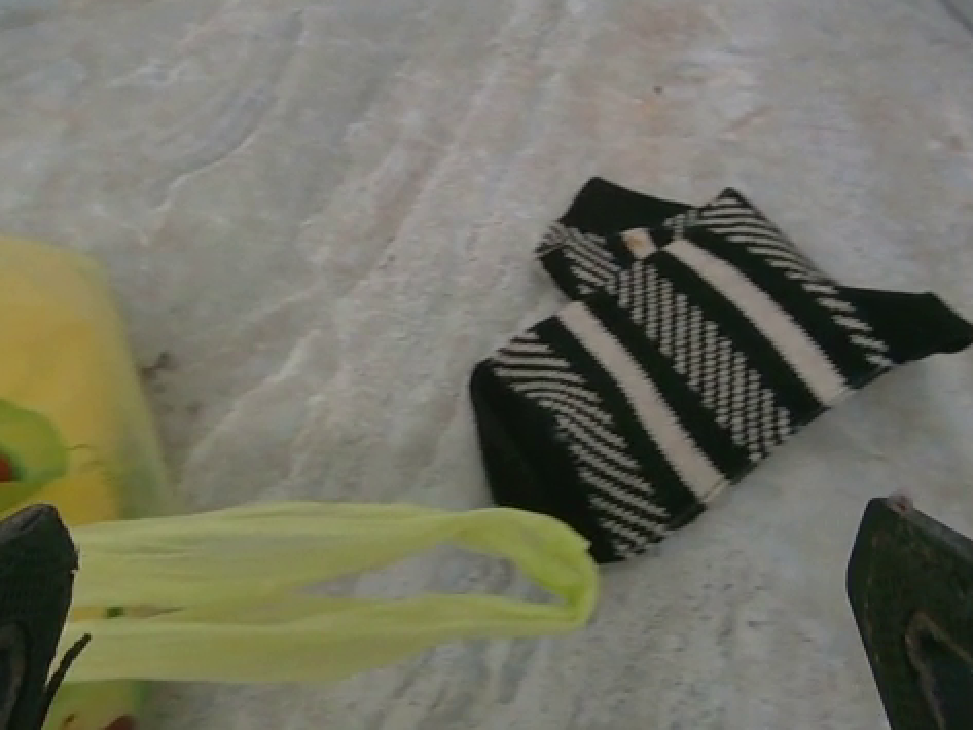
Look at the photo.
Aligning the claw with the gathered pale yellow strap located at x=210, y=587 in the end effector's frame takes 4 cm left and 4 cm down.
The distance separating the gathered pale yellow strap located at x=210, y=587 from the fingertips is 7 cm.
